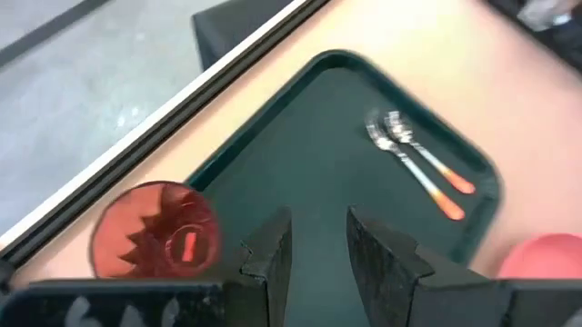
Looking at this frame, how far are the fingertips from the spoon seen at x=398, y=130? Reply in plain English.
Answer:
Straight-line range from the fingertips to the spoon seen at x=398, y=130: 38.5 centimetres.
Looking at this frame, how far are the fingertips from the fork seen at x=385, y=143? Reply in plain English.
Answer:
Straight-line range from the fingertips to the fork seen at x=385, y=143: 37.4 centimetres.
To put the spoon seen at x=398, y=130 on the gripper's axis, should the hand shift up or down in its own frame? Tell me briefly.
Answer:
Move the gripper down.
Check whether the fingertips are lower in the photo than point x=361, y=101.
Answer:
Yes.
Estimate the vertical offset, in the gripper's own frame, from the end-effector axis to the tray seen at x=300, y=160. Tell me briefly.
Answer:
Shift 8.9 centimetres down.
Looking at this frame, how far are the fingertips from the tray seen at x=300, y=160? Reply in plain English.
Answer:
Straight-line range from the fingertips to the tray seen at x=300, y=160: 33.9 centimetres.
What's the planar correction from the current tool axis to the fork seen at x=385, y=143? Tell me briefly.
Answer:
Shift 13.0 centimetres right and 6.8 centimetres down.
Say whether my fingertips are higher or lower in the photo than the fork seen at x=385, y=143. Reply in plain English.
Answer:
In the photo, the fingertips appear lower than the fork seen at x=385, y=143.
